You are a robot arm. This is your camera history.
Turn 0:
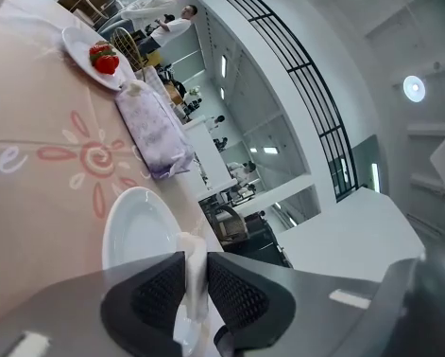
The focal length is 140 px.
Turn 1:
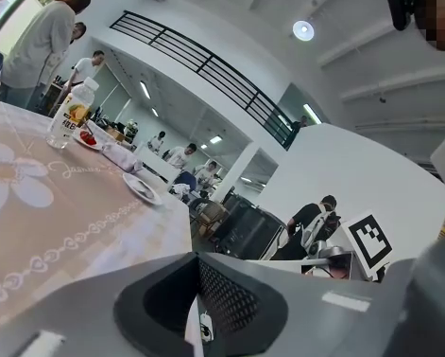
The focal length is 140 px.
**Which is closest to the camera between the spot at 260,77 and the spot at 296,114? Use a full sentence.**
Of the spot at 260,77 and the spot at 296,114, the shallower in depth is the spot at 260,77.

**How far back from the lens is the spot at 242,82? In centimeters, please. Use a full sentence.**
The depth of the spot at 242,82 is 323.9 centimeters.

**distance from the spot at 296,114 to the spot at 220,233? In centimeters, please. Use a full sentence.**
The spot at 296,114 and the spot at 220,233 are 387.7 centimeters apart.

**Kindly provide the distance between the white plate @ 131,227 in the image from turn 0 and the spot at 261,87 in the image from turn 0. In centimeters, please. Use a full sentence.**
The Euclidean distance from the white plate @ 131,227 in the image from turn 0 to the spot at 261,87 in the image from turn 0 measures 370.9 centimeters.

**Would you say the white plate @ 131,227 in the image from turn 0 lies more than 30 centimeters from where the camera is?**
No.

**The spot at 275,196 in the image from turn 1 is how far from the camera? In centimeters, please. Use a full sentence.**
The picture puts the spot at 275,196 in the image from turn 1 at a depth of 312.4 centimeters.

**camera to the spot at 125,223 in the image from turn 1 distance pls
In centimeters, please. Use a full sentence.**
In camera coordinates, the spot at 125,223 in the image from turn 1 has a depth of 21.7 centimeters.

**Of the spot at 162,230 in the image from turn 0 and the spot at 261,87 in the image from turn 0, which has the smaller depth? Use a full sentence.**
Of the spot at 162,230 in the image from turn 0 and the spot at 261,87 in the image from turn 0, the camera is closer to the spot at 162,230 in the image from turn 0.

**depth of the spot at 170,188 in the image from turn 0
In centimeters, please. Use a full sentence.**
In camera coordinates, the spot at 170,188 in the image from turn 0 has a depth of 23.9 centimeters.

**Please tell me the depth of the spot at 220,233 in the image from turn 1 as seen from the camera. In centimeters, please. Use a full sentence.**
The spot at 220,233 in the image from turn 1 lies at roughly 243.9 centimeters from the camera.

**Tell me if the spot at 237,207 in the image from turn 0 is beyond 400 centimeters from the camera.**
No.

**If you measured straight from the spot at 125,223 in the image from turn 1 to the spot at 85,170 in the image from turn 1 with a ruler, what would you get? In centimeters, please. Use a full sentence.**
The spot at 85,170 in the image from turn 1 lies at a distance from the spot at 125,223 in the image from turn 1 of about 19.1 centimeters.

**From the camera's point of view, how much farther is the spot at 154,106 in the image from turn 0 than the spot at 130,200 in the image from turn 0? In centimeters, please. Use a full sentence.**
Measured from the camera, the spot at 154,106 in the image from turn 0 sits behind the spot at 130,200 in the image from turn 0 by 6.4 centimeters.

